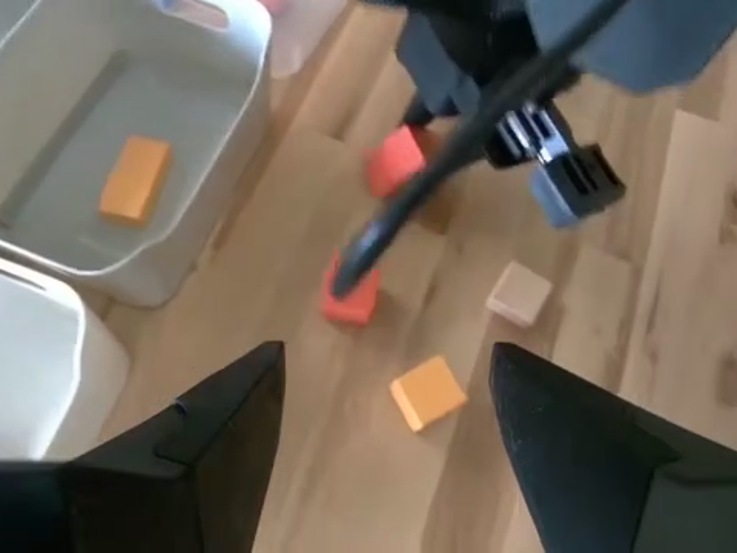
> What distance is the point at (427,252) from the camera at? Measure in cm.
Around 34 centimetres.
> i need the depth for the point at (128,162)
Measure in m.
It's roughly 0.33 metres from the lens.
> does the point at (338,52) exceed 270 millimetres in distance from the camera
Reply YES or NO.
YES.
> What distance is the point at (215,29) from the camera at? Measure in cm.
Roughly 33 centimetres.
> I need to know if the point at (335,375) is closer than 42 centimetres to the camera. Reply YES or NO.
YES.
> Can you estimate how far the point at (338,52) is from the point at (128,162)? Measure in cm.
~19 centimetres
